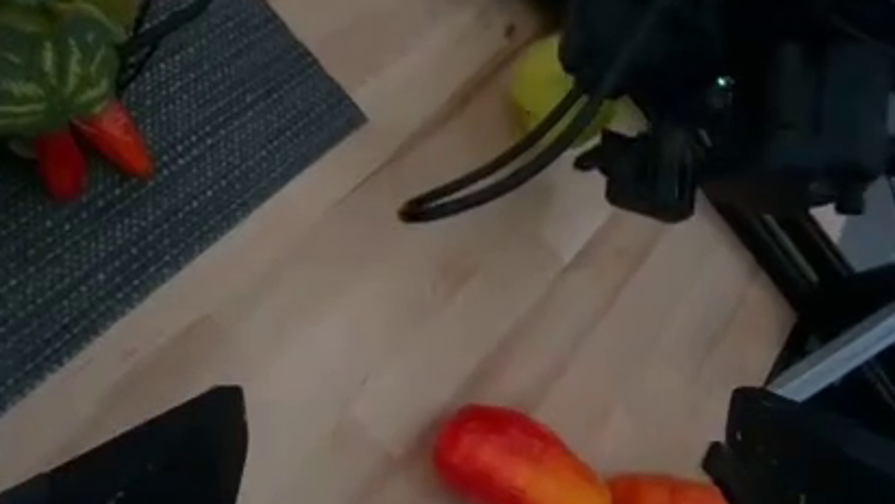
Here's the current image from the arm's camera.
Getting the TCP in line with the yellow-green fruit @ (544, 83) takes 0.067 meters to the right and 0.030 meters up.
